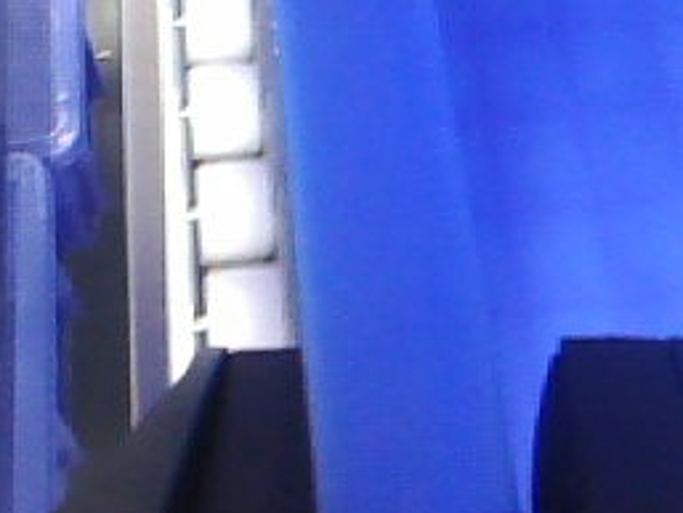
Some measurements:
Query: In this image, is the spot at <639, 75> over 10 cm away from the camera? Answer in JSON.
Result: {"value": true}
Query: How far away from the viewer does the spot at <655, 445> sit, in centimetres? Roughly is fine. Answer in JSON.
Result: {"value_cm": 10}
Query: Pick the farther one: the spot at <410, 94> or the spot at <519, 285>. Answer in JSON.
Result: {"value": "spot at <519, 285>"}
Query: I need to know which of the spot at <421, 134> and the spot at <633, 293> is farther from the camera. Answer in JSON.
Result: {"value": "spot at <633, 293>"}
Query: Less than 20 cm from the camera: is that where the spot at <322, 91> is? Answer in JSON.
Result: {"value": true}
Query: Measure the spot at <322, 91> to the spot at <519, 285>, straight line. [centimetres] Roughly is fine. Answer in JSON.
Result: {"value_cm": 17}
